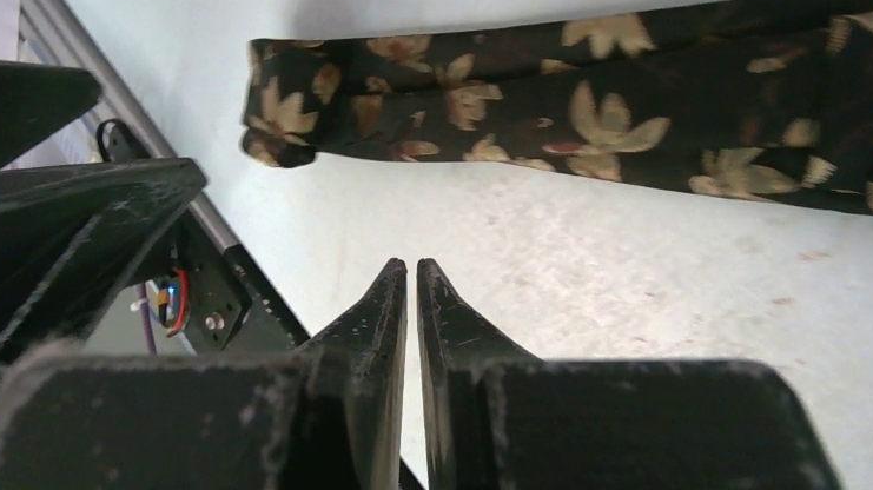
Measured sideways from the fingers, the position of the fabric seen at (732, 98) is 3.9 in to the right.
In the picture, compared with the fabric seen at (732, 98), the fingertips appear lower.
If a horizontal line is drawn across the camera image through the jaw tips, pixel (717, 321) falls below it.
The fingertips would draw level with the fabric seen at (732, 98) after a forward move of 1.7 in.
